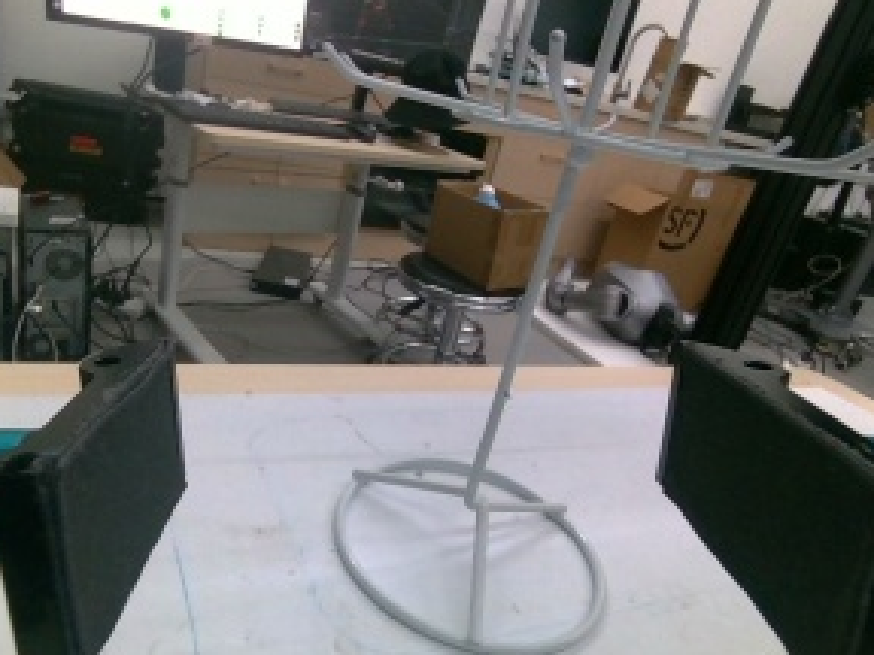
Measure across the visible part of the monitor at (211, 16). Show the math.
True span ~ 60.6 cm
Endpoints: (50, 16), (304, 16)
Span in the image = 304 - 50 = 254 px
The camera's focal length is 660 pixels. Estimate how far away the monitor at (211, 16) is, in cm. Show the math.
Depth = focal length * true span / span in the image = 660 * 60.6 / 254 = 157.5 cm
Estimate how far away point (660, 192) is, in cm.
304.5
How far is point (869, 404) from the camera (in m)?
0.659
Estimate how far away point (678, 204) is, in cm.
294.0
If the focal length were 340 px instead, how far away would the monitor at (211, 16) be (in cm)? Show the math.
Depth = focal length * true span / span in the image = 340 * 60.6 / 254 = 81.1 cm
